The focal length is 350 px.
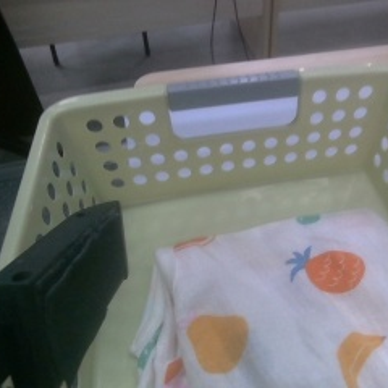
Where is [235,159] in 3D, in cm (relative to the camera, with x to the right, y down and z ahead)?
(2.9, -2.4, 23.7)

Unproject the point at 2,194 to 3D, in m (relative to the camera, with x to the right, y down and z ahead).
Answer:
(-0.627, 0.003, 1.261)

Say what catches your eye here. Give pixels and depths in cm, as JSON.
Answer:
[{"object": "pale yellow perforated basket", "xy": [257, 172], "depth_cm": 24.6}, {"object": "folded fruit-print cloth", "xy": [306, 324], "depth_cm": 16.5}]

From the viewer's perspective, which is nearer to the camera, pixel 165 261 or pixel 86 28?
pixel 165 261

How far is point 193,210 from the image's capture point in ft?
0.81

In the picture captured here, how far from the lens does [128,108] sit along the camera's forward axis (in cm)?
20.5

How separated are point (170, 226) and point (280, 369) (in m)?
0.12

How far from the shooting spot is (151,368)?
0.613 ft

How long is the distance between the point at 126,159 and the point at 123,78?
1394 millimetres

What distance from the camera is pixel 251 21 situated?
4.764ft

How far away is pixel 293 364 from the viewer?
152 mm

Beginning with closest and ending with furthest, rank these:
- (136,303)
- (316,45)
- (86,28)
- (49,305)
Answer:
(49,305) → (136,303) → (86,28) → (316,45)

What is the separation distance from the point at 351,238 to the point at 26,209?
16.4 cm

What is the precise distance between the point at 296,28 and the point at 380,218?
5.652 ft

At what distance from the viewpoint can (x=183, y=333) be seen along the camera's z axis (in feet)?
0.57

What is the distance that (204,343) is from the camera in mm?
167

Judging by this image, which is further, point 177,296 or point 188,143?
point 188,143

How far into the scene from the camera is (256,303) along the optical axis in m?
0.18
